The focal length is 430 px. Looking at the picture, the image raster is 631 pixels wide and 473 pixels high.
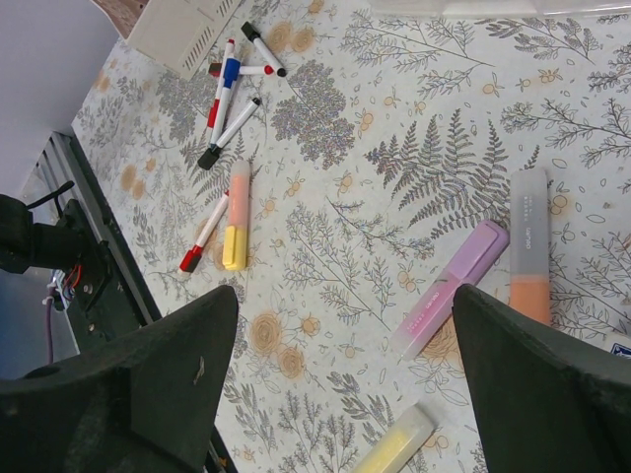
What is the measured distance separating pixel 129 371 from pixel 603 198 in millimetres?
286

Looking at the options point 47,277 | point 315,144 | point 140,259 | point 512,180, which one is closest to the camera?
point 512,180

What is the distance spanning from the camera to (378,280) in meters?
0.348

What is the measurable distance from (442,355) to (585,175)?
0.157 m

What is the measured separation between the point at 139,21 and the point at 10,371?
0.615 m

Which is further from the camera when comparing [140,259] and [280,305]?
[140,259]

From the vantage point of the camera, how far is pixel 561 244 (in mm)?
268

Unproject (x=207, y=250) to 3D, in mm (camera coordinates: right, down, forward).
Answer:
(-120, 16, 490)

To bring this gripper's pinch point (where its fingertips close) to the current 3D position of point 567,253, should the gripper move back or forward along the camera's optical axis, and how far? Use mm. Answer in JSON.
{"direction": "forward", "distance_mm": 116}

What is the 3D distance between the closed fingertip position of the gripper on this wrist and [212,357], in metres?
0.049

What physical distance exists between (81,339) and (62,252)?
0.407 ft

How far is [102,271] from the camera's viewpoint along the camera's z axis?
611 millimetres

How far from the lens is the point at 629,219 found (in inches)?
9.73

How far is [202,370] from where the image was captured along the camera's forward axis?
4.52 inches

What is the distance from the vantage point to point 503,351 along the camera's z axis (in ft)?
0.323

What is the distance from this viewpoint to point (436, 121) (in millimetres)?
344

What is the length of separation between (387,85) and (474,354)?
31.2cm

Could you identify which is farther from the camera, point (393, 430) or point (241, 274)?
point (241, 274)

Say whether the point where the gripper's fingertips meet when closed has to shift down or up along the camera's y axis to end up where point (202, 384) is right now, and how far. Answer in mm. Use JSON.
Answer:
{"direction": "down", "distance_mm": 19}

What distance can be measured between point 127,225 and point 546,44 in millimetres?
541

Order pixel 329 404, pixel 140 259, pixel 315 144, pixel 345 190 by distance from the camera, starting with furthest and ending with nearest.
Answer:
1. pixel 140 259
2. pixel 315 144
3. pixel 345 190
4. pixel 329 404

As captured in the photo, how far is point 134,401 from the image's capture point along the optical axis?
81 mm

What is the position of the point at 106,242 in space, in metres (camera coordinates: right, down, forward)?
(-0.296, 0.009, 0.630)

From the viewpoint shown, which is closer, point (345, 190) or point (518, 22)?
point (518, 22)

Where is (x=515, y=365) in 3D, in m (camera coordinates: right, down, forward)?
(0.045, 0.029, 0.091)

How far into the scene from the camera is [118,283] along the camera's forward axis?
585 millimetres

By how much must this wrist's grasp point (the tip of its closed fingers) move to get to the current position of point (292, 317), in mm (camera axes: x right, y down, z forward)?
(-31, 55, 247)
